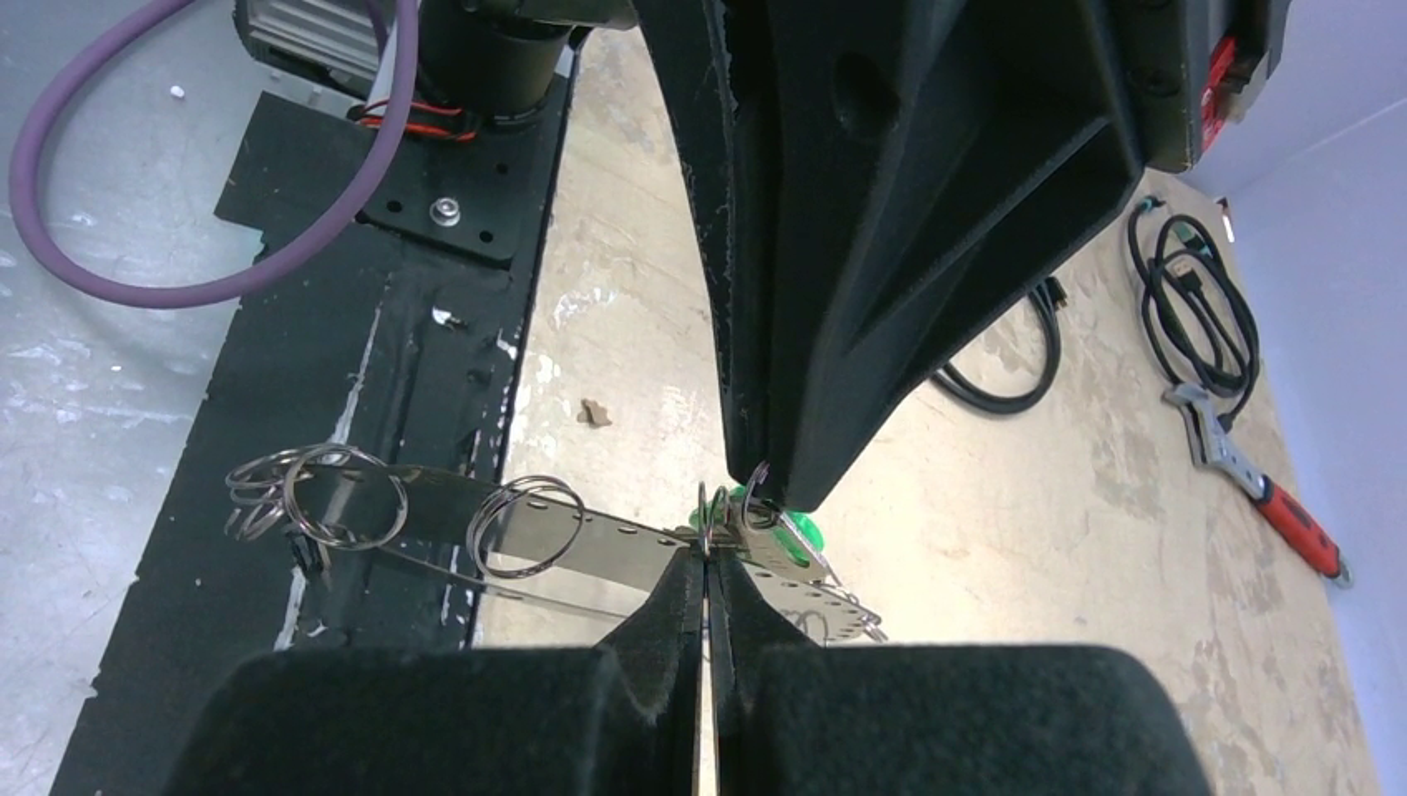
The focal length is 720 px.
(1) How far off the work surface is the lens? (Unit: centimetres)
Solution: 30 centimetres.
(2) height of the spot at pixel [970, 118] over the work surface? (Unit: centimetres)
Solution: 25 centimetres.
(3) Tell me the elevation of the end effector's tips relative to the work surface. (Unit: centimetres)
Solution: 17 centimetres.
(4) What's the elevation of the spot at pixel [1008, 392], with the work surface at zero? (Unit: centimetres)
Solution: 0 centimetres.
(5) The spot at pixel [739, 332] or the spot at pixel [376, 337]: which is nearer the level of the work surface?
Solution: The spot at pixel [376, 337].
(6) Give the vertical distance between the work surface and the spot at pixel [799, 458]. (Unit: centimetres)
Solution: 21 centimetres.
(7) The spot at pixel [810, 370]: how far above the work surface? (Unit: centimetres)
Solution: 22 centimetres.
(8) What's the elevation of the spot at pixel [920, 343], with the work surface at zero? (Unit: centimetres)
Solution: 22 centimetres.
